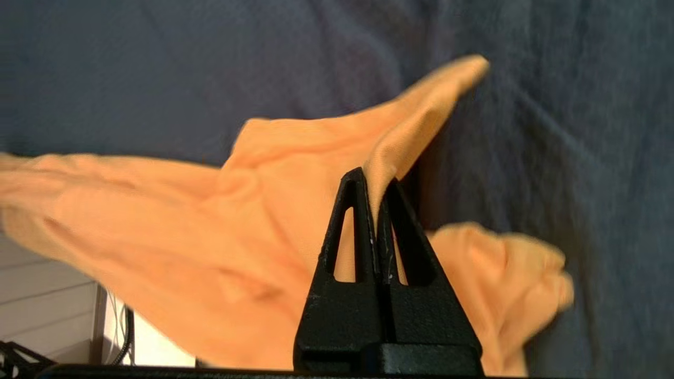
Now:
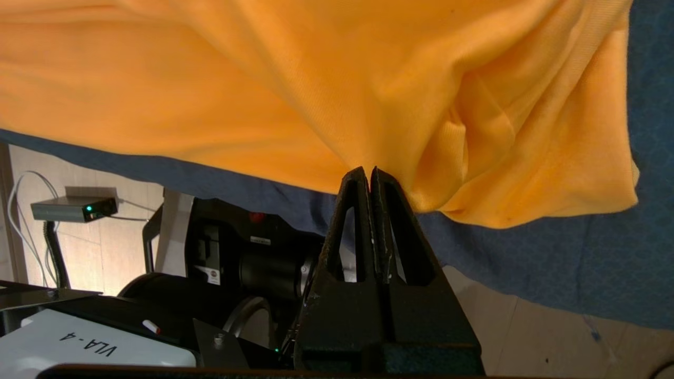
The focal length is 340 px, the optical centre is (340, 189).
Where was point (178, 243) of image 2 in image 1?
hidden
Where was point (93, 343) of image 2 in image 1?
out of view
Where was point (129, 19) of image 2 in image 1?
[198, 280]
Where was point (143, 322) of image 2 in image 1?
out of view
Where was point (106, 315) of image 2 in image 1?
out of view
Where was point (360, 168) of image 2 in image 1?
on the gripper
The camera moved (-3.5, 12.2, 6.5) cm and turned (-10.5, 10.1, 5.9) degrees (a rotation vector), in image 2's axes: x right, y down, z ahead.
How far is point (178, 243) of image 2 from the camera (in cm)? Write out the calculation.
Match in image 1: hidden, so can't triangulate
Estimated depth ≈ 66.5 cm
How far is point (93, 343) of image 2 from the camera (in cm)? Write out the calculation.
Match in image 1: out of view, so can't triangulate
Estimated depth ≈ 31.3 cm
